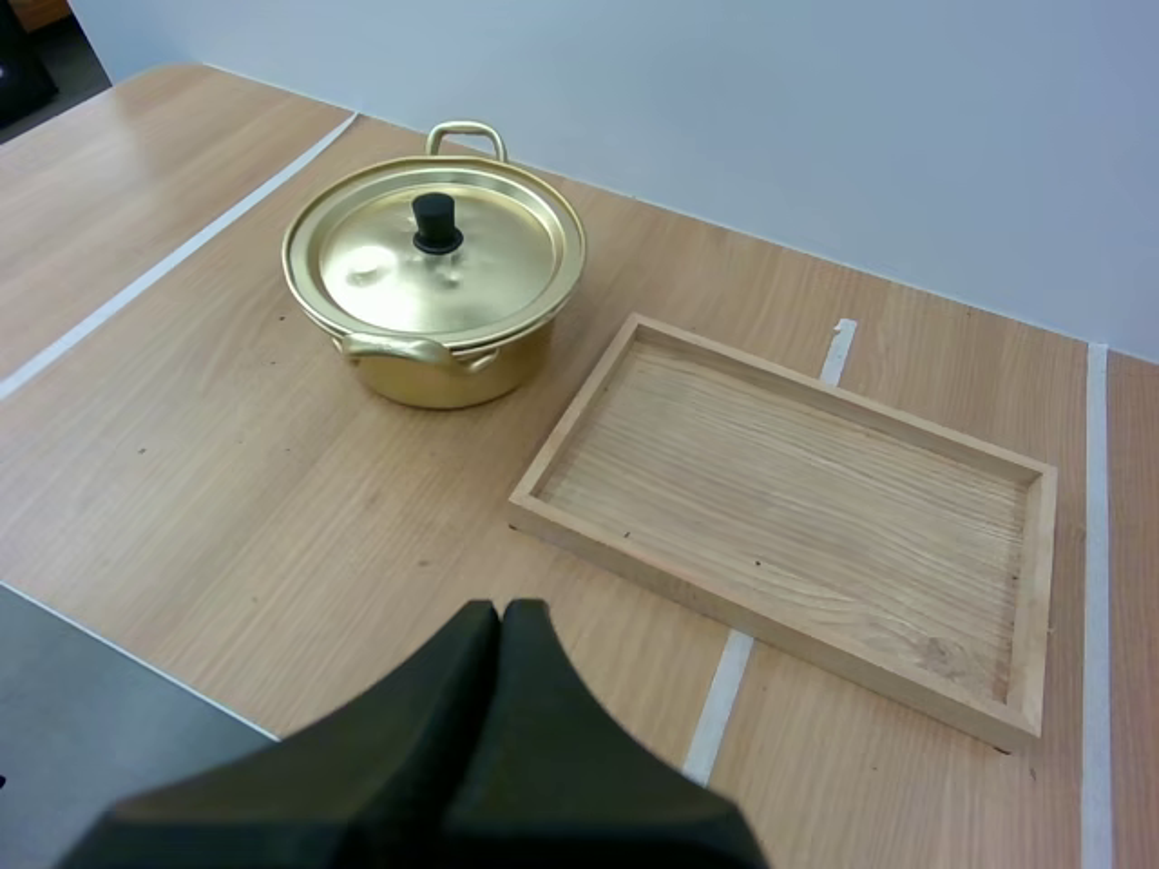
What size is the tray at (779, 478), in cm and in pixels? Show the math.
Physical size ≈ 26.0 cm
Edges: (572, 402), (1047, 617)
Size in pixels = sqrt((1047 - 572)^2 + (617 - 402)^2) = 521 px
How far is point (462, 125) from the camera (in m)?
0.448
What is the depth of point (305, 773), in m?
0.060
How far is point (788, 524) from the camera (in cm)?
37.5
